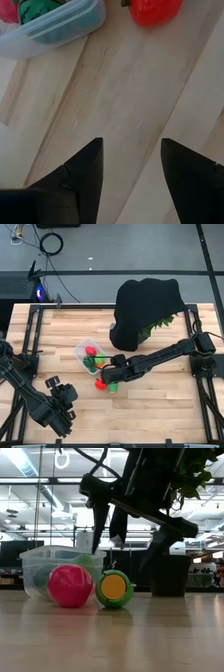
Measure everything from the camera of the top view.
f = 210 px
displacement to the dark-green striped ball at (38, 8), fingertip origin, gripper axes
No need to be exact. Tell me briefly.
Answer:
Move 0.10 m to the left, 0.09 m up and 0.16 m forward.
